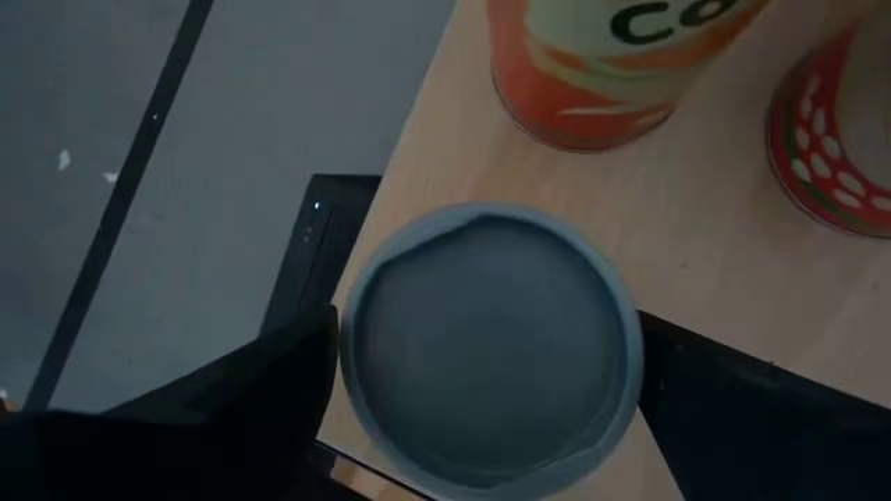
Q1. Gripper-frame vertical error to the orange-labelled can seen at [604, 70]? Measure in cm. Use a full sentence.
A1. For the arm to point straight at the orange-labelled can seen at [604, 70], its up/down shift in the gripper's frame is 6.0 centimeters up.

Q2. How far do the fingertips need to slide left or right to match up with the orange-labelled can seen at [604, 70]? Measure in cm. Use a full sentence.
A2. The left-right offset of the orange-labelled can seen at [604, 70] with respect to the end effector is 2.6 centimeters right.

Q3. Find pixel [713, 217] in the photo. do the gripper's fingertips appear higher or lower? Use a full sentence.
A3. In the photo, the gripper's fingertips appear lower than pixel [713, 217].

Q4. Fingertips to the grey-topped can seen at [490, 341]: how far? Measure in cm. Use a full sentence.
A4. The straight-line distance between the gripper tips and the grey-topped can seen at [490, 341] is 0.7 centimeters.

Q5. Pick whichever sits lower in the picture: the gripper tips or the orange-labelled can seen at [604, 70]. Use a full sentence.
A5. The gripper tips are lower in the picture.

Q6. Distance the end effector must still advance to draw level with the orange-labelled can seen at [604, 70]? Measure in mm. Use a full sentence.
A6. The along-axis distance from the fingertips to the orange-labelled can seen at [604, 70] works out to 14 millimeters.

